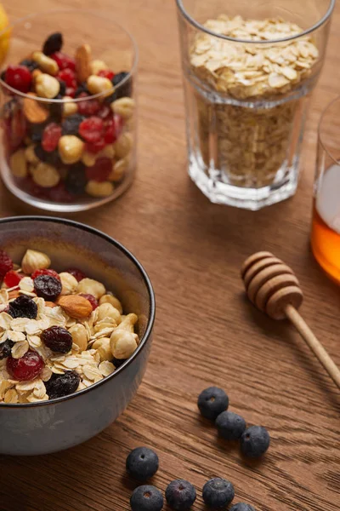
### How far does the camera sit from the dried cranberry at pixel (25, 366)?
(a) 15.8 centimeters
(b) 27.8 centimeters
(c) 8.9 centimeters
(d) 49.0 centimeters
(d) 49.0 centimeters

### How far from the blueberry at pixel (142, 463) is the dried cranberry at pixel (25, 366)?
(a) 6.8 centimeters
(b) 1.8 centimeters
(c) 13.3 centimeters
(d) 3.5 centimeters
(a) 6.8 centimeters

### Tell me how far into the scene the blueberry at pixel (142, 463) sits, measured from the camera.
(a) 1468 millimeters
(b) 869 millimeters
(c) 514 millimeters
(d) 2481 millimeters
(c) 514 millimeters

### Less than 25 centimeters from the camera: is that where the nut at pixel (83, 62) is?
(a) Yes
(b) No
(b) No

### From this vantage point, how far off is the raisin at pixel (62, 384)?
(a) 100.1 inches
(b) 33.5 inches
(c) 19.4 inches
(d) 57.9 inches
(c) 19.4 inches

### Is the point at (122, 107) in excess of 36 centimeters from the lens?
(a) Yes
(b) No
(a) Yes

